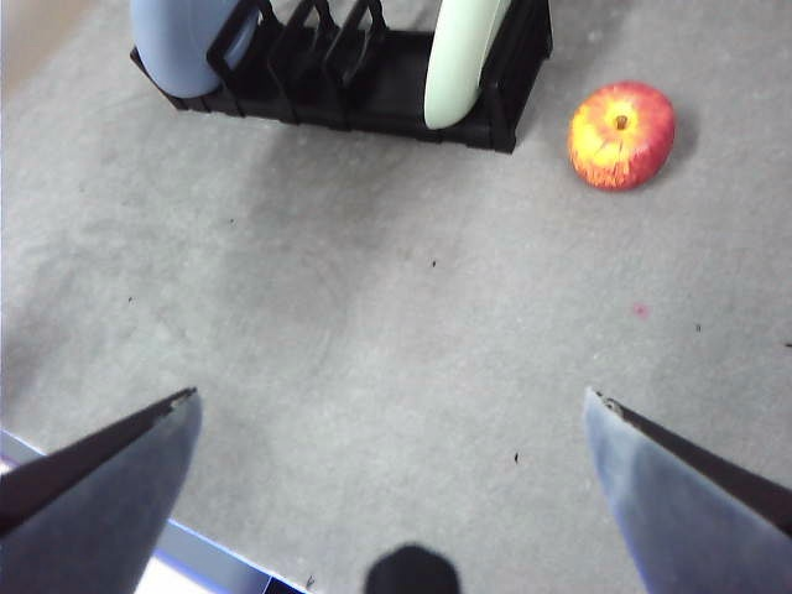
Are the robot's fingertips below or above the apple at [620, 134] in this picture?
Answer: Below.
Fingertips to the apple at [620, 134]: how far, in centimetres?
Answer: 31.7 cm.
